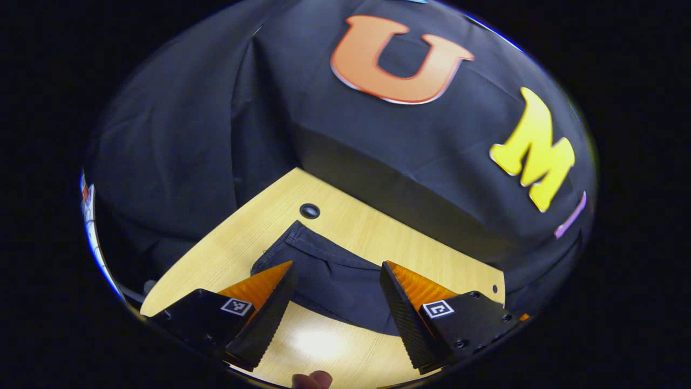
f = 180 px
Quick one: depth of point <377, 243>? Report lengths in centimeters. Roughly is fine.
42
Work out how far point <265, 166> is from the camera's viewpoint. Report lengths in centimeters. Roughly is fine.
56
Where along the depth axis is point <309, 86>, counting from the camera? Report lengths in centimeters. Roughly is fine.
34
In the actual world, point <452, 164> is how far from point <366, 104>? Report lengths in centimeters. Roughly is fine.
25
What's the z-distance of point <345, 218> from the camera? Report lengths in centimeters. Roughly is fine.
45
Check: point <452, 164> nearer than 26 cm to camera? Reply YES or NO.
NO
